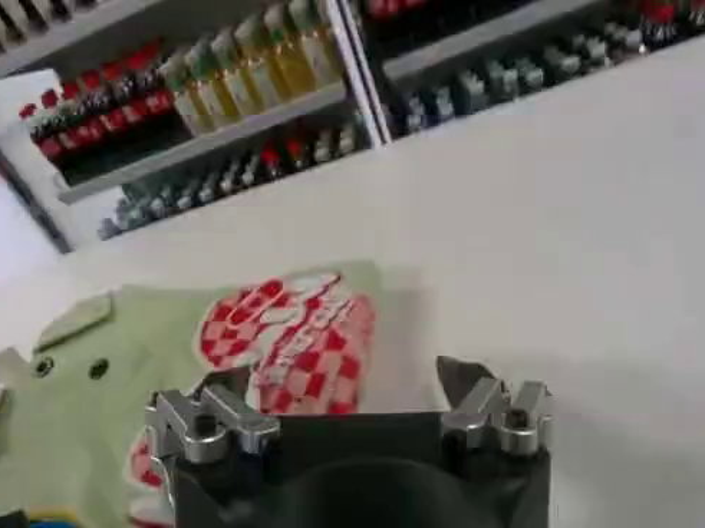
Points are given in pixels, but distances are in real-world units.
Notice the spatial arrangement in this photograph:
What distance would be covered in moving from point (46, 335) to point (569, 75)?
3.876 feet

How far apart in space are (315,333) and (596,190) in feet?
0.69

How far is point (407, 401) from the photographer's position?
0.765 ft

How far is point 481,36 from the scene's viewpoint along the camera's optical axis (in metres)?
1.09

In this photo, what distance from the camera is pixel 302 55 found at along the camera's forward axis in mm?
1160

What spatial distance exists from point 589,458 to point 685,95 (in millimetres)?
338

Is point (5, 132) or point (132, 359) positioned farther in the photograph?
point (5, 132)

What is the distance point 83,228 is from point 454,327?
7.505ft

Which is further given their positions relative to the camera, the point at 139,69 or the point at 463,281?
the point at 139,69

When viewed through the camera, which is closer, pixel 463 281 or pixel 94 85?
pixel 463 281

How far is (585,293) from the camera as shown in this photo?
251mm

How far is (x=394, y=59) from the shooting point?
3.705 feet

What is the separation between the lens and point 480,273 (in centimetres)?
29.5

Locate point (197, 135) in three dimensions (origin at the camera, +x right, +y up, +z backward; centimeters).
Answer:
(-41.4, 34.1, -125.6)

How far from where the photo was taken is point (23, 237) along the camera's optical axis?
84.56 inches

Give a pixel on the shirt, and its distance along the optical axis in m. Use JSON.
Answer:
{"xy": [127, 395], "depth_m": 0.313}

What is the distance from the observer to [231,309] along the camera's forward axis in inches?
13.75

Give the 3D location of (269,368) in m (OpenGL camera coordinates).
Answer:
(-0.050, -0.062, -0.279)
